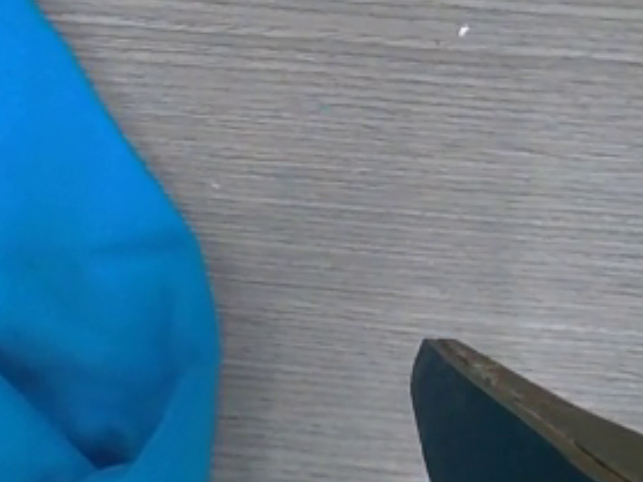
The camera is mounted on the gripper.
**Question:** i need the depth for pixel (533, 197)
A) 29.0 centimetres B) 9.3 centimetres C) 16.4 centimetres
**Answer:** A) 29.0 centimetres

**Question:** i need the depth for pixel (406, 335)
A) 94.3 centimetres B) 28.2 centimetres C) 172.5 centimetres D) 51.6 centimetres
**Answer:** B) 28.2 centimetres

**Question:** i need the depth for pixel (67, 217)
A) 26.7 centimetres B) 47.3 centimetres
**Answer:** A) 26.7 centimetres

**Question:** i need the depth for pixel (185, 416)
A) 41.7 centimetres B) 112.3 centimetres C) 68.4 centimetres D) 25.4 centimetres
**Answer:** D) 25.4 centimetres

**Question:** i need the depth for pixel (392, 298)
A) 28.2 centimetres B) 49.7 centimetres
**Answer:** A) 28.2 centimetres

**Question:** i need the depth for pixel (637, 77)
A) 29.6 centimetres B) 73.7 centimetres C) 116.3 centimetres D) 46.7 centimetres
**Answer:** A) 29.6 centimetres

